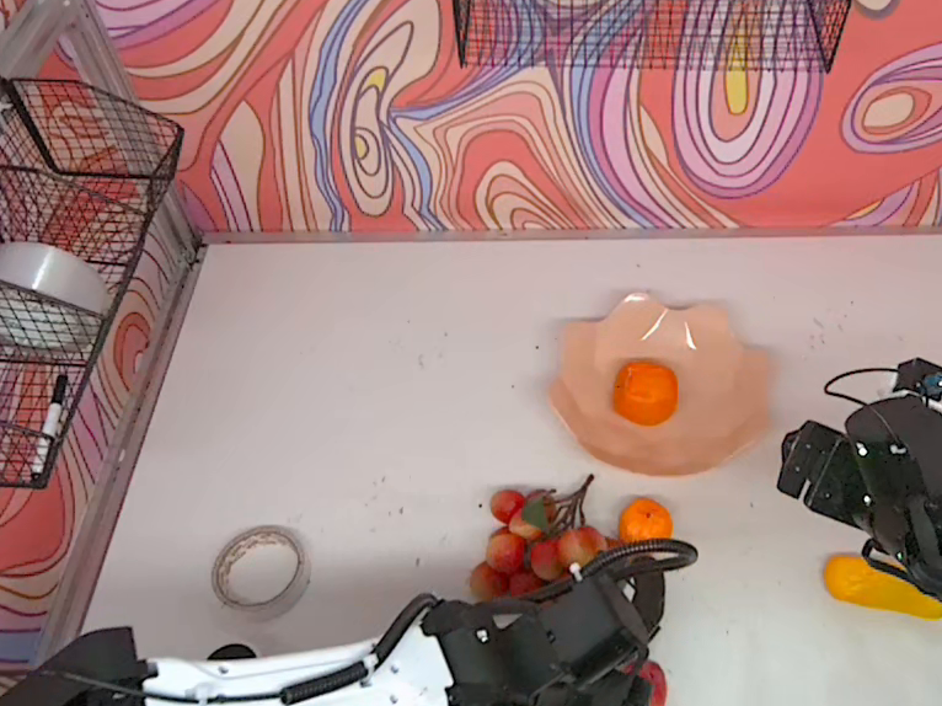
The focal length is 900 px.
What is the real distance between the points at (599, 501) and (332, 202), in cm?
57.4
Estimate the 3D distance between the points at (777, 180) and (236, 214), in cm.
75.0
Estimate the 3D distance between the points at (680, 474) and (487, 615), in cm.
38.0
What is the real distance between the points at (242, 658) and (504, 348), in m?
0.648
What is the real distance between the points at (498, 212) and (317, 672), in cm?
82.8
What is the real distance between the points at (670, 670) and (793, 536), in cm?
20.0
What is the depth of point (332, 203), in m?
1.241
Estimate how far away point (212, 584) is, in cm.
89.7
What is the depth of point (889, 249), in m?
1.262
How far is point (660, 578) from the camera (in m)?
0.899
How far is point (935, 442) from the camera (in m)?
0.606
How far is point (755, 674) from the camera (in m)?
0.860
